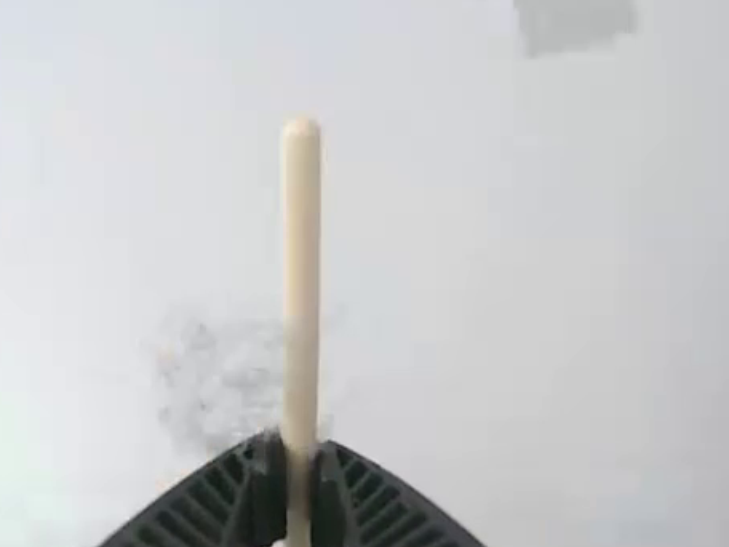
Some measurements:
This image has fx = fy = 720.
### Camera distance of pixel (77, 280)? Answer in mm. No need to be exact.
560 mm from the camera.

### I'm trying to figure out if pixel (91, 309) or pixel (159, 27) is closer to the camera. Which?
Pixel (159, 27) is the nearer one.

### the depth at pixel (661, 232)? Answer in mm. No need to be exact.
I'd estimate 440 mm.

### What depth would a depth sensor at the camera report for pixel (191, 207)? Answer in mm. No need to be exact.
Pixel (191, 207) sits about 510 mm away.

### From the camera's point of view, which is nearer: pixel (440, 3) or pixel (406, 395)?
It looks like pixel (440, 3) is nearer.

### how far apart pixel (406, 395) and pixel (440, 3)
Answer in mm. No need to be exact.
Estimated: 266 mm.

